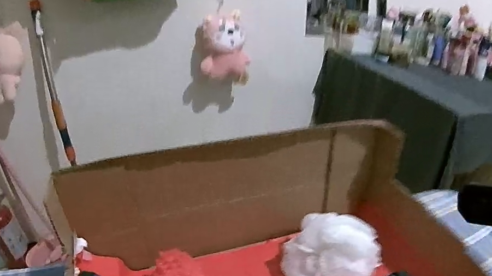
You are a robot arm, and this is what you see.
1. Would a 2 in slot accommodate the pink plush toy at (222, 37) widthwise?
no
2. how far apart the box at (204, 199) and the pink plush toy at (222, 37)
32.6 in
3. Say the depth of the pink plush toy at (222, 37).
39.8 in
